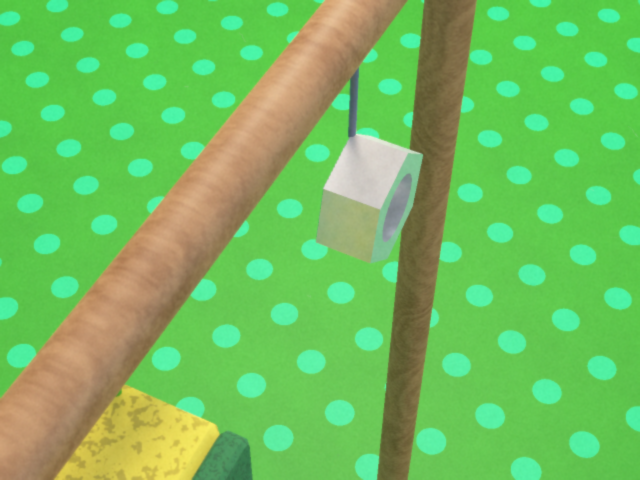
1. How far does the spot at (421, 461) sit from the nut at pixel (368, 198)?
46.0 centimetres
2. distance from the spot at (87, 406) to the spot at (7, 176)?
72.3 centimetres
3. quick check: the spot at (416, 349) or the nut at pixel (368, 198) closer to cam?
the nut at pixel (368, 198)
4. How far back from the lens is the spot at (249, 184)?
23.3 centimetres
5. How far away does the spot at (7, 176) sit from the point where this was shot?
88.7 centimetres
